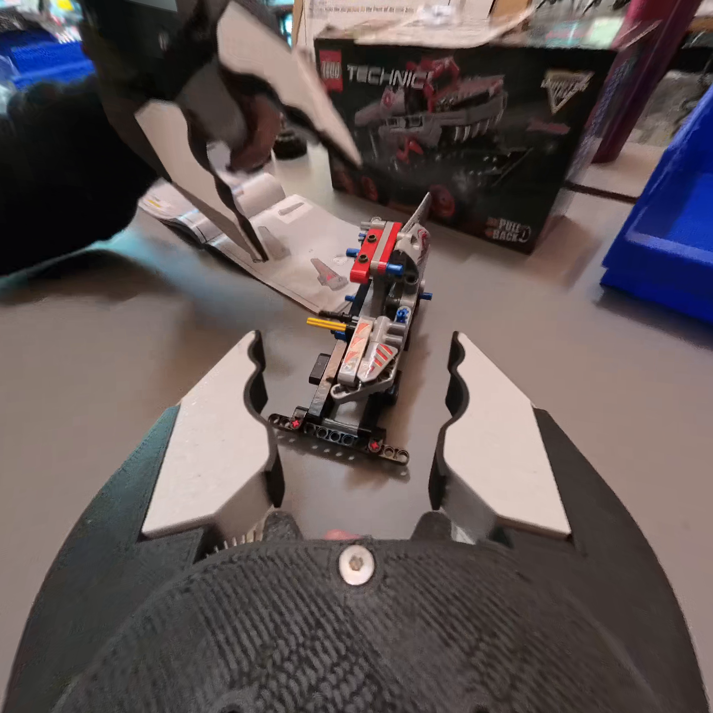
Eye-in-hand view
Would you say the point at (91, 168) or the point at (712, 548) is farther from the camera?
The point at (91, 168).
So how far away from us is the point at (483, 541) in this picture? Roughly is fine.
7 centimetres.
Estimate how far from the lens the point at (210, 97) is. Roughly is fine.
18 centimetres.
